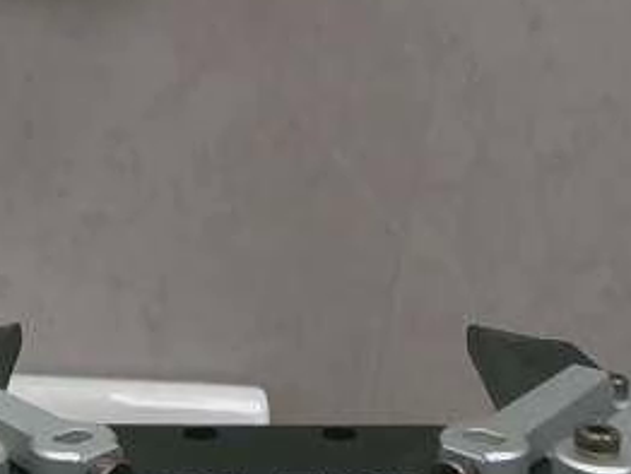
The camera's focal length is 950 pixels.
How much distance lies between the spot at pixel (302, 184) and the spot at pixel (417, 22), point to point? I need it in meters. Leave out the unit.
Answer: 0.121
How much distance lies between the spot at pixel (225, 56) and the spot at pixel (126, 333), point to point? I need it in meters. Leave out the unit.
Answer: 0.194
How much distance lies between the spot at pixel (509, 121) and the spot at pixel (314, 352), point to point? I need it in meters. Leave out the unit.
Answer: 0.199
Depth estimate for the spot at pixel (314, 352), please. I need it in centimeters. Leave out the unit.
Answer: 65.3
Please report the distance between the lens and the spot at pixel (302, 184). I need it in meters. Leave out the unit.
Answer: 0.595
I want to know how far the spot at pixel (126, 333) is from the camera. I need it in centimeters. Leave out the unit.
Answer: 61.4
